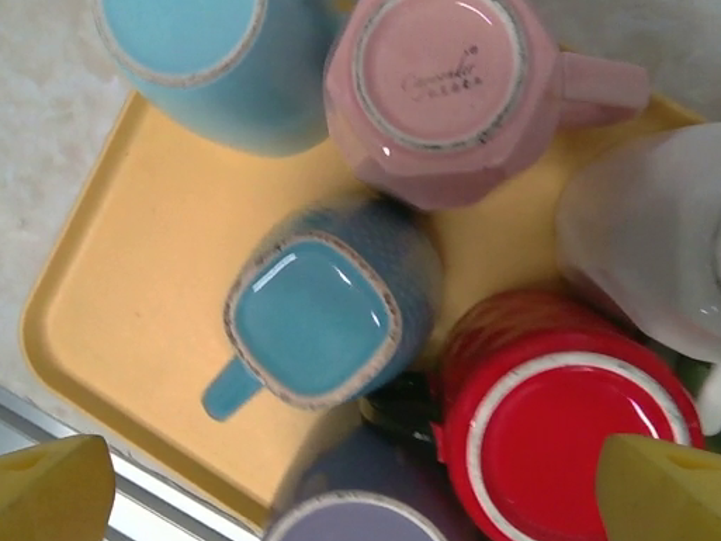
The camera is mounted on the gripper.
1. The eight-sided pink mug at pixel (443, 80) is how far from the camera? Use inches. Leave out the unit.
5.9
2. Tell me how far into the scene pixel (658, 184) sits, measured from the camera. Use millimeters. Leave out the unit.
159
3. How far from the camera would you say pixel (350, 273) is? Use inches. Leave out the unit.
6.4
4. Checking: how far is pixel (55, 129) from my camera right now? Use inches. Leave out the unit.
11.2
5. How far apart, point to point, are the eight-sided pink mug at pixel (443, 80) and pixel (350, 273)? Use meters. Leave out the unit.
0.060
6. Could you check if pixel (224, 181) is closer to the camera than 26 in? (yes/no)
yes
